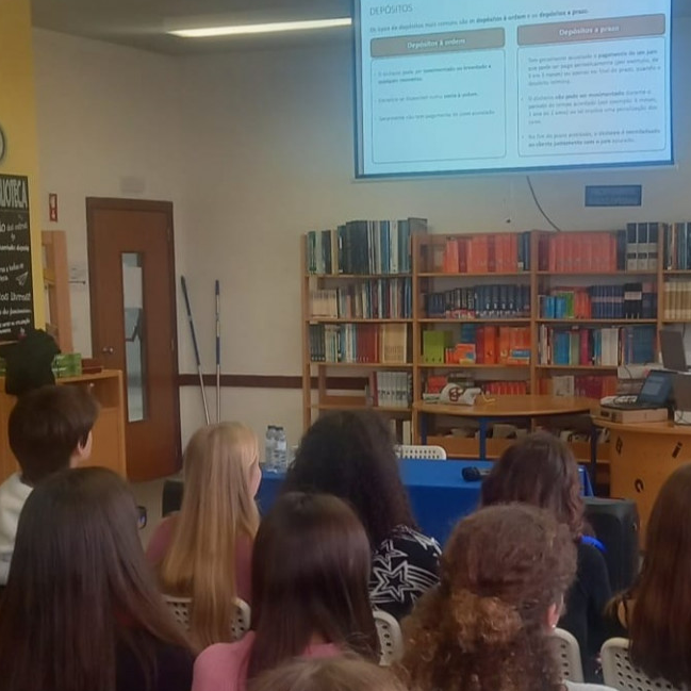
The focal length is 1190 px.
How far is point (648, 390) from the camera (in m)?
6.293
